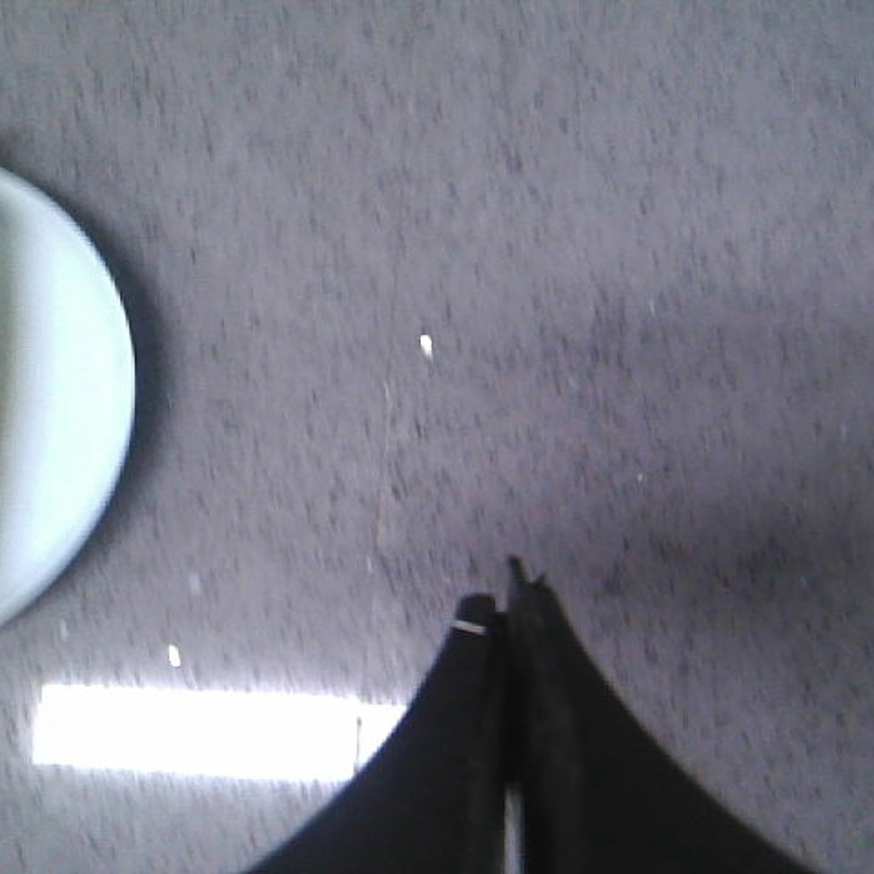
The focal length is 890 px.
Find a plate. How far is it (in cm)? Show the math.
Pixel: (57, 374)
Opposite edges: (17, 612), (57, 207)
Size in the image = √((57 - 17)² + (612 - 207)²) = 407 px
Actual size ≈ 14.1 cm
Depth = focal length × actual size / size in the image = 890 × 14.1 / 407 = 30.8 cm
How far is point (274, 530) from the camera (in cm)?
31.9
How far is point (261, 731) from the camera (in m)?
0.306
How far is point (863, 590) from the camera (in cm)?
31.2
